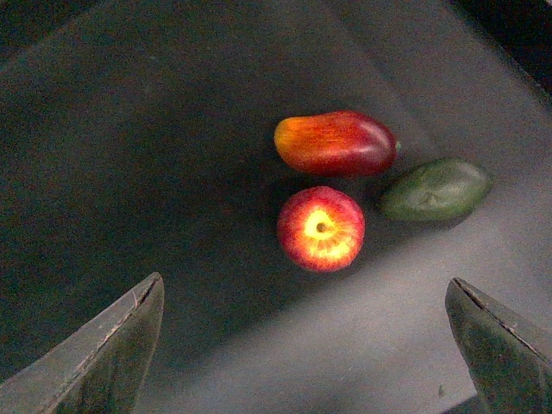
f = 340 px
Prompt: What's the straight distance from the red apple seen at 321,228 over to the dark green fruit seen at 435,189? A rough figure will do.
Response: 108mm

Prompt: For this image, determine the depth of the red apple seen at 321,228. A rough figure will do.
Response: 288mm

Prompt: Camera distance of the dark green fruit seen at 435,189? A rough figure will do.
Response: 300mm

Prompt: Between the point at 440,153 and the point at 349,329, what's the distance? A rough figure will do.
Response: 202mm

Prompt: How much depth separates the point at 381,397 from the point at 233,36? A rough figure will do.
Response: 142mm

